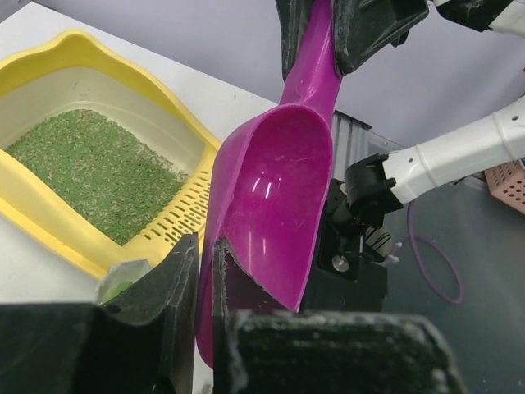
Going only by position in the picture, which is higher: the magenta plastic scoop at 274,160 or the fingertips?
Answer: The magenta plastic scoop at 274,160.
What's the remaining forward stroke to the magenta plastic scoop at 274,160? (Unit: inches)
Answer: 2 in.
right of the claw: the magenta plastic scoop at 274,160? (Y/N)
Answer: Y.
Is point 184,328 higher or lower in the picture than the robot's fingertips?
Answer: Lower.
